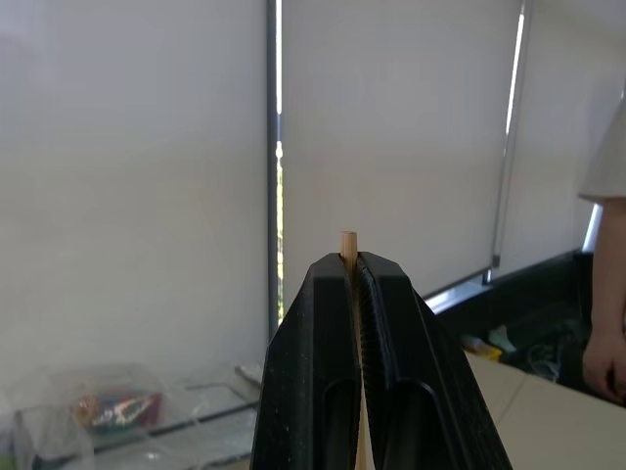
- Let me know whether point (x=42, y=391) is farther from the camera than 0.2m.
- Yes
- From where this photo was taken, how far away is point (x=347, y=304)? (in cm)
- ~7.1cm
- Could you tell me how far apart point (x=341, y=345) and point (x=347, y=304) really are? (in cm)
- ~1.0cm
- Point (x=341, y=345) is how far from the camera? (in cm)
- ~6.3cm
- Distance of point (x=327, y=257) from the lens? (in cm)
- ~9.5cm
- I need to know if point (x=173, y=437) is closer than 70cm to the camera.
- Yes
